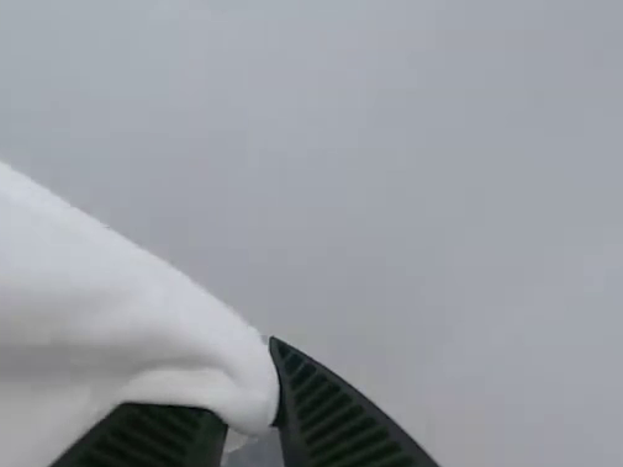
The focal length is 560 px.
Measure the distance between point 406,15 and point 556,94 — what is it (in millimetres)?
136

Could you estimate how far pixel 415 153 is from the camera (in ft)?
1.588

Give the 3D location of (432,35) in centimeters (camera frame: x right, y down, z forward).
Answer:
(9.5, -15.7, 45.4)

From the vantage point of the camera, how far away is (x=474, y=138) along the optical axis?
47.8 centimetres

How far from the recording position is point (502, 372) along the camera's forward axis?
545mm

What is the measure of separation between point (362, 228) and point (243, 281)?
0.123 m

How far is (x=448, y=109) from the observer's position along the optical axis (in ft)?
1.547

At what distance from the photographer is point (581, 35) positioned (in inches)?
17.66

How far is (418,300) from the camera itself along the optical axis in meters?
0.525

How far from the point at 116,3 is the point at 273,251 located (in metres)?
0.244

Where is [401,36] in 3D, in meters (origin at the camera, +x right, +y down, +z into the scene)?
(0.071, -0.157, 0.455)

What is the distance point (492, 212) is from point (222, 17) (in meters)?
0.280

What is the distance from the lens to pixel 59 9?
1.420 feet

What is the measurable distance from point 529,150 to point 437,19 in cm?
13.3

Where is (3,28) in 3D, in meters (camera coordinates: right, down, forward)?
(-0.244, -0.162, 0.436)

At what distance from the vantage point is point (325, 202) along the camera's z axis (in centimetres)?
50.2

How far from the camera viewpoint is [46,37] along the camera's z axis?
44.2 centimetres

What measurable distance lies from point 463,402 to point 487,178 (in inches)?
8.84
